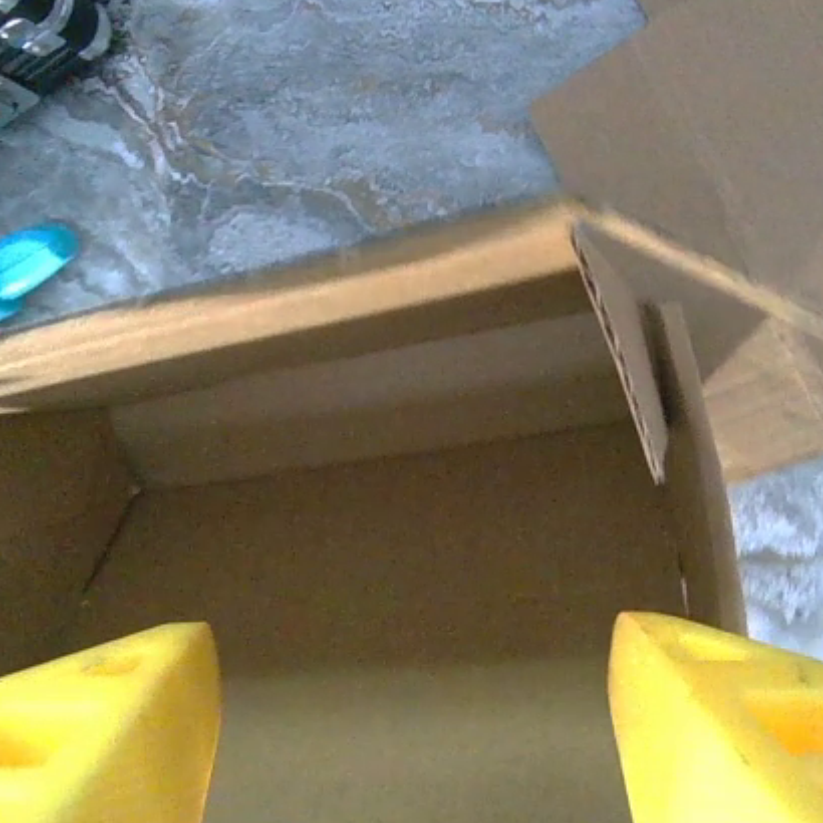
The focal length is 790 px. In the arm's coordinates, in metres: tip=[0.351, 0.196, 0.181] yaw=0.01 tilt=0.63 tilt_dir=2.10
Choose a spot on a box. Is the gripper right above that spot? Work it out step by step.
Box: at (406, 460)
Spot straight below the gripper: (577, 527)
Error right in the picture ~ -0.060 m
Error up in the picture ~ 0.019 m
Picture right, in the arm's axes = (cos(yaw), sin(yaw)) = (cos(0.01), sin(0.01)) = (1.000, 0.010)
Picture up, in the arm's axes = (-sin(yaw), cos(yaw)) = (-0.010, 1.000)
Move = error right * picture right + error up * picture up = -0.060 * (1.000, 0.010) + 0.019 * (-0.010, 1.000) = (-0.060, 0.018) m
New position = tip + move = (0.351, 0.196) + (-0.060, 0.018) = (0.291, 0.214) m
Distance to move = sqrt((-0.060)**2 + 0.018**2) = 0.063 m
Lined up (within 0.02 m)? 0.063 >= 0.02, so no
